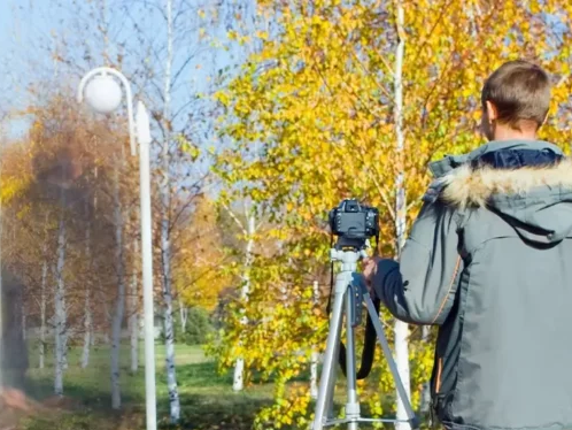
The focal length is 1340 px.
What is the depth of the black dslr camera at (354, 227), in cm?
474.2
